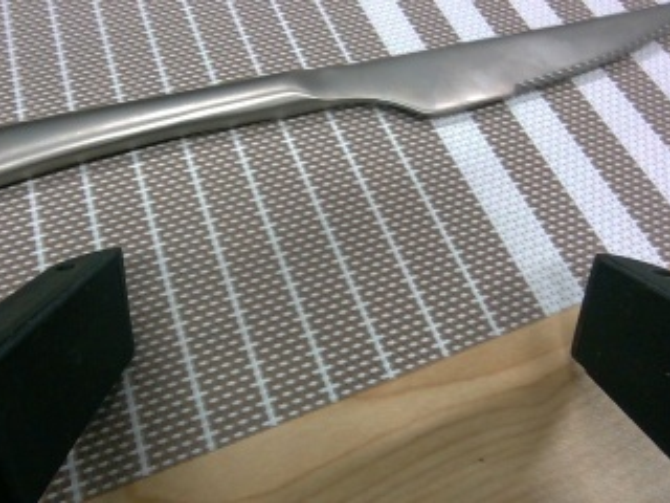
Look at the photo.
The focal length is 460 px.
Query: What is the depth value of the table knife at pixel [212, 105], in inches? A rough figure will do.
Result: Close to 4 in.
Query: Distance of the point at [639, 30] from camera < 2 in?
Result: No.
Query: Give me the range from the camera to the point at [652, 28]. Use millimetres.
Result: It's roughly 136 mm from the lens.
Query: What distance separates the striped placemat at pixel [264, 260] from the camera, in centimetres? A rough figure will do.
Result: Depth: 10 cm.
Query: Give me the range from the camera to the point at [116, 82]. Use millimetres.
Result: 121 mm, roughly.
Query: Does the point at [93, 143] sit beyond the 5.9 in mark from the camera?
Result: No.
